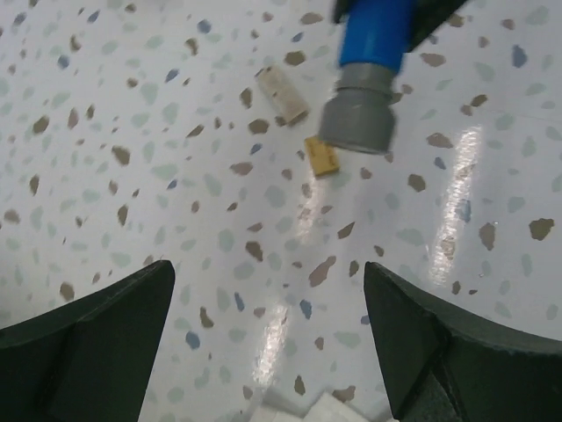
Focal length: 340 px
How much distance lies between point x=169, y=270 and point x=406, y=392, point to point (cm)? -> about 9.9 centimetres
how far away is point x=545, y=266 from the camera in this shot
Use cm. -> about 25.7 centimetres
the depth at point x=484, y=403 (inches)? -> about 2.4 inches
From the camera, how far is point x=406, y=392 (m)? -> about 0.099 metres
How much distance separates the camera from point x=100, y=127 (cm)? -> about 33.9 centimetres
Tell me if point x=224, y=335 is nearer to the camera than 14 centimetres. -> no
